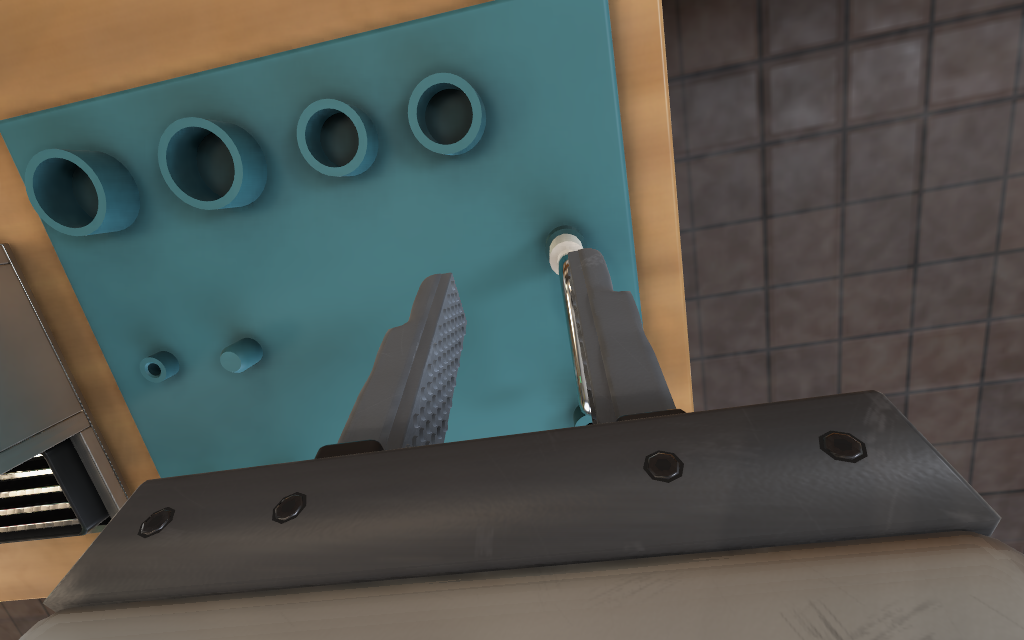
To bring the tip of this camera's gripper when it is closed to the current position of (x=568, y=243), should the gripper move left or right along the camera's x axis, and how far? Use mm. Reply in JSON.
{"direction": "right", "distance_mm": 24}

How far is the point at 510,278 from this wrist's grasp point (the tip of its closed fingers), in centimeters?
9.5

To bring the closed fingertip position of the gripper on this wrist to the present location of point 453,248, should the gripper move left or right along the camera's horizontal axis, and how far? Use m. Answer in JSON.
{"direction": "left", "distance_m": 0.032}

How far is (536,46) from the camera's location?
0.700ft

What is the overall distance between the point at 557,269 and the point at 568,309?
0.026 metres

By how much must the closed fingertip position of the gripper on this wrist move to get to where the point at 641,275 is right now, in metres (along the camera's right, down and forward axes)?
(0.068, -0.013, 0.097)

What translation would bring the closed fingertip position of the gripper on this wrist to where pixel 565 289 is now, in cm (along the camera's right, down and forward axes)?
(2.0, -0.2, 3.2)

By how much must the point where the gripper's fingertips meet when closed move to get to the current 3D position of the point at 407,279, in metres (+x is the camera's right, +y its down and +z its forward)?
(-0.057, -0.012, 0.099)

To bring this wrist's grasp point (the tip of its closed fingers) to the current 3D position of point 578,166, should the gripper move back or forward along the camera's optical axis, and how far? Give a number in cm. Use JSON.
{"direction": "forward", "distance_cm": 7.5}

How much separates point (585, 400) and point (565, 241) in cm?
6.9

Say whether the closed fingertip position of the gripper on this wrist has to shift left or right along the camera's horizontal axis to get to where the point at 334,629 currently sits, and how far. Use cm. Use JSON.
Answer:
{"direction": "left", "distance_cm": 1.9}

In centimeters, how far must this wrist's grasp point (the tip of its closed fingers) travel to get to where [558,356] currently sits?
11.3

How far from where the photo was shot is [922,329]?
1.034 meters

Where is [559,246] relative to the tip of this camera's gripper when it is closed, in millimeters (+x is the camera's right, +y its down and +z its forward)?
(20, -22, 49)

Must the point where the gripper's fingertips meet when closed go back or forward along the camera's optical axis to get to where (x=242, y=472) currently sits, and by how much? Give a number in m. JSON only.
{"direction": "back", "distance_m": 0.081}

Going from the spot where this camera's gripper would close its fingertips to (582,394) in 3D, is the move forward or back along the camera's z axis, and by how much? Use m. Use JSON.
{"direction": "forward", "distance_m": 0.045}

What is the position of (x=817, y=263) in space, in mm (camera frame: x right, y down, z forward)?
(663, -123, 1010)

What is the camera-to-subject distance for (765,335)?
106.6 centimetres

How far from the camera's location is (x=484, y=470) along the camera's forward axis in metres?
0.063
